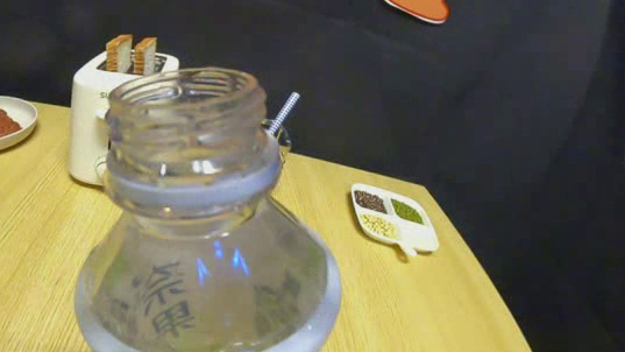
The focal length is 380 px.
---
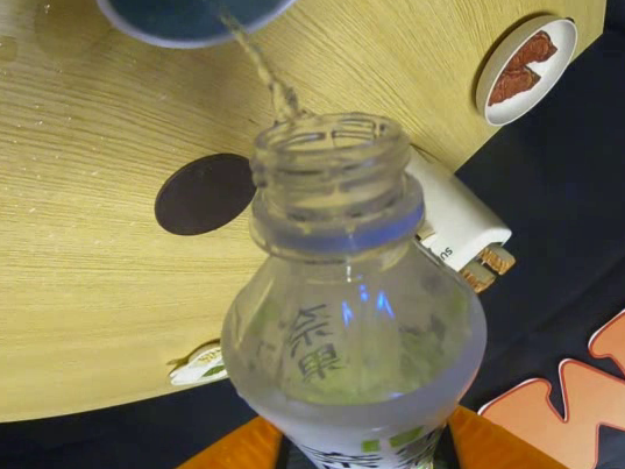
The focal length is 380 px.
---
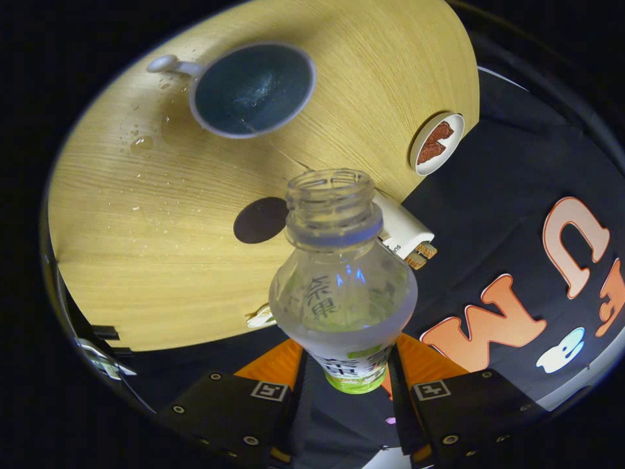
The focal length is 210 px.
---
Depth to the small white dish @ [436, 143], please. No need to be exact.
Approximately 396 mm.
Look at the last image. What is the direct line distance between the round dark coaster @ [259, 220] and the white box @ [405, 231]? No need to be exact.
They're about 262 mm apart.
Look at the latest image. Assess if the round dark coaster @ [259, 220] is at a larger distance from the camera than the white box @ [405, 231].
No.
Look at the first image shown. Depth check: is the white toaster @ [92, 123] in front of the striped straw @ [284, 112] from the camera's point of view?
Yes.
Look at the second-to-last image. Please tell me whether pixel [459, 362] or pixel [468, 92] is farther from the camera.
Pixel [468, 92] lies farther out.
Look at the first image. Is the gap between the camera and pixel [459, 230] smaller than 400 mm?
No.
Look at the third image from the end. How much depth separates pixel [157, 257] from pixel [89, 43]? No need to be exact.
Looks like 514 mm.
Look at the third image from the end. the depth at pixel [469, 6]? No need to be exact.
Pixel [469, 6] sits about 640 mm away.
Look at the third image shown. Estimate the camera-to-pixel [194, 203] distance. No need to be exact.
Somewhere near 233 mm.
